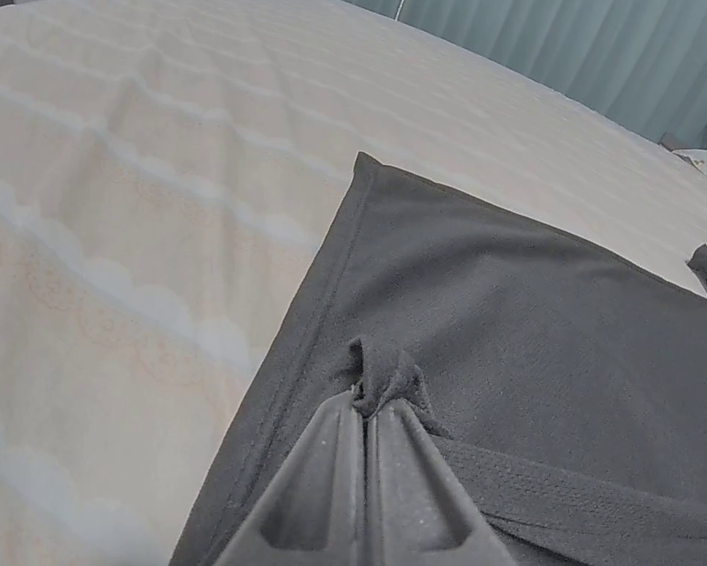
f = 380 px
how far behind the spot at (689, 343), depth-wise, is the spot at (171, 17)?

Just about 0.186 metres.

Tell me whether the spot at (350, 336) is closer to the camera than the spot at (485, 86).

yes

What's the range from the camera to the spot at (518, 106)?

Roughly 0.621 metres from the viewpoint.

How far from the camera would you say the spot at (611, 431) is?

Its depth is about 0.155 metres.

